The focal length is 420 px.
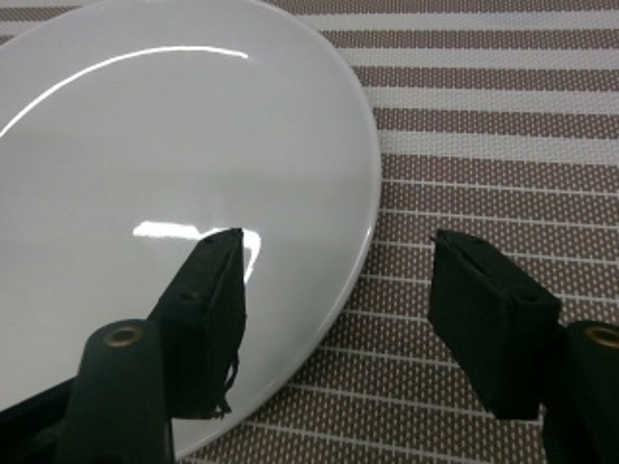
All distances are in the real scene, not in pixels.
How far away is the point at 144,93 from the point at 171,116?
0.02 metres

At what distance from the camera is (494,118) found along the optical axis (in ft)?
0.54

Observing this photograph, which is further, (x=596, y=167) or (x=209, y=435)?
(x=596, y=167)

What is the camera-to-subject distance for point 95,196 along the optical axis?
172mm

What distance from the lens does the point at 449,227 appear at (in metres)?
0.15

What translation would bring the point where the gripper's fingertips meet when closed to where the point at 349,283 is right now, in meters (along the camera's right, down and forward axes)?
(0.005, 0.009, 0.014)

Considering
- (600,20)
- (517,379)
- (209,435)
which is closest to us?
(517,379)

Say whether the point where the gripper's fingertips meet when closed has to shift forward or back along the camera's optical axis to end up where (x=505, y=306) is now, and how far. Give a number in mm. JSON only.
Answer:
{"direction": "back", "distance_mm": 43}

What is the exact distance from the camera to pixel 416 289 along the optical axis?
14.0cm

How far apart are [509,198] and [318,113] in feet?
0.25

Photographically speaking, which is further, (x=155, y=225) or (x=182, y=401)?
(x=155, y=225)

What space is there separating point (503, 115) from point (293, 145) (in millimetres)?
83

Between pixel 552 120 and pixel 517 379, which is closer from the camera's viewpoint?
pixel 517 379

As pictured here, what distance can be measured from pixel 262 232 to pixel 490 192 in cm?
8.4

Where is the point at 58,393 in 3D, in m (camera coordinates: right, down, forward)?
(-0.038, 0.025, 0.063)

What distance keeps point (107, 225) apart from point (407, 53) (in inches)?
5.75

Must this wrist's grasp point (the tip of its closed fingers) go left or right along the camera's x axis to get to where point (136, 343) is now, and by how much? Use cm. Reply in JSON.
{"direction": "left", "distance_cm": 3.4}

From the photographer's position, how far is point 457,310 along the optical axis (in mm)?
85

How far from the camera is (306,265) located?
0.478ft

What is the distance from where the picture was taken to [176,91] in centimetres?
18.7

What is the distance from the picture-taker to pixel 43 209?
0.566 ft

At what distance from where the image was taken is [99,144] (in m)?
0.18

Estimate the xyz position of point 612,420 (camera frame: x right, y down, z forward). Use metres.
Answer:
(0.037, 0.023, 0.052)

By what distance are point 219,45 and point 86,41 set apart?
0.07 metres

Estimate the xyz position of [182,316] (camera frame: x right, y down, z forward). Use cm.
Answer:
(-2.1, 1.4, 6.9)

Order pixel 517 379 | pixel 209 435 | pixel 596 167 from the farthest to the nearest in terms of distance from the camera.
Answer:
pixel 596 167
pixel 209 435
pixel 517 379

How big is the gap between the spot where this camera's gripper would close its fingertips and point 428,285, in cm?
4.4
